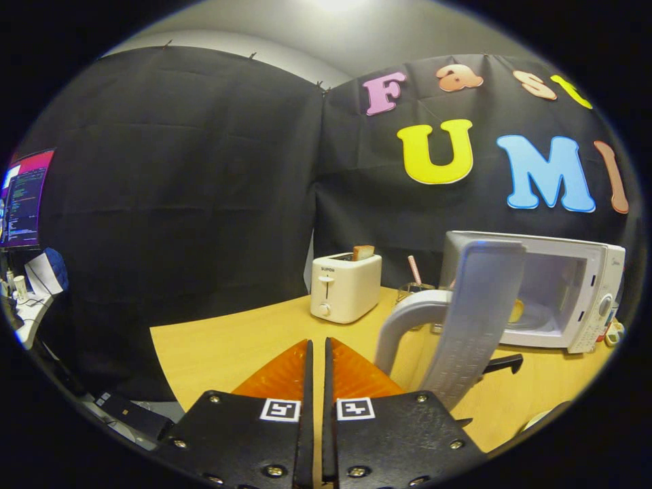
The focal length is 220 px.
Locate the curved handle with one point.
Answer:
(403, 322)

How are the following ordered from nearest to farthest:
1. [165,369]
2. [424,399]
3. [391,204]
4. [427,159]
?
[424,399]
[165,369]
[427,159]
[391,204]

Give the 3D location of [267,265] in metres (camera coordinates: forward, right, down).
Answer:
(0.883, -0.240, 0.096)

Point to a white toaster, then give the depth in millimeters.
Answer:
(346,286), 474 millimeters

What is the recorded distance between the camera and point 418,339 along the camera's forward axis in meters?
0.39

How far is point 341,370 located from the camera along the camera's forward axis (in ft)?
0.33

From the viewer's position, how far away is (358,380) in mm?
88

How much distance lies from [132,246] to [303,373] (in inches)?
28.62

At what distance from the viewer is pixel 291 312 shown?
572mm

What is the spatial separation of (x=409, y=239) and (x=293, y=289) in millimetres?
566

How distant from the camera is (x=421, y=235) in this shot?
737 mm

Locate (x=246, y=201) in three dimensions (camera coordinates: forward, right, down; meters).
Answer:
(0.797, -0.303, -0.191)

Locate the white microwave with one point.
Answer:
[567, 299]

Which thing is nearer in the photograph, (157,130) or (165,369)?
(165,369)

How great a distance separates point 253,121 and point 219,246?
0.61 m

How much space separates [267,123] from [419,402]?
41.72 inches

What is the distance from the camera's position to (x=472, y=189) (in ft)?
1.93

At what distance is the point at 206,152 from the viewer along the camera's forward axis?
65.4 centimetres

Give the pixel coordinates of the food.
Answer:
(517,311)

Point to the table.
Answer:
[220, 353]

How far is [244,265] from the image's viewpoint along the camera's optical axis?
81.1 centimetres

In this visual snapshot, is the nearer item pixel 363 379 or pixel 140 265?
pixel 363 379
